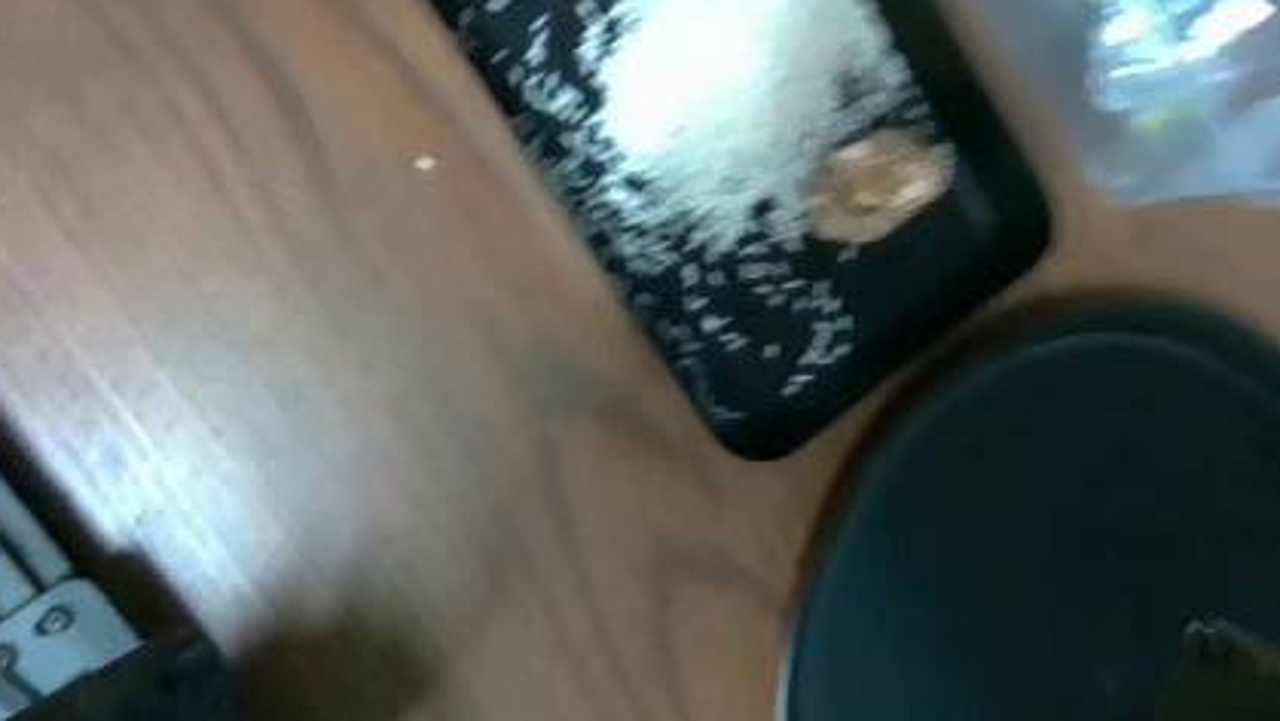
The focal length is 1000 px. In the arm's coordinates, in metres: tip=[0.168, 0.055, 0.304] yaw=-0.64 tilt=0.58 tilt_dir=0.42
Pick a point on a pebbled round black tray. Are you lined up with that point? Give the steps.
Pebbled round black tray: pixel (1122, 490)
Going straight down, the gripper lands at: (451, 440)
Error right in the picture ≈ 0.316 m
Error up in the picture ≈ -0.028 m
Picture right, in the arm's axes = (cos(yaw), sin(yaw)) = (cos(-0.64), sin(-0.64)) = (0.802, -0.597)
Picture up, in the arm's axes = (-sin(yaw), cos(yaw)) = (0.597, 0.802)
Move = error right × picture right + error up × picture up = 0.316 × (0.802, -0.597) + (-0.028) × (0.597, 0.802) = (0.237, -0.211) m
New position = tip + move = (0.168, 0.055) + (0.237, -0.211) = (0.405, -0.156) m
Distance to move = √(0.237² + (-0.211)²) = 0.317 m
Lined up (within 0.02 m)? 0.317 ≥ 0.02, so no
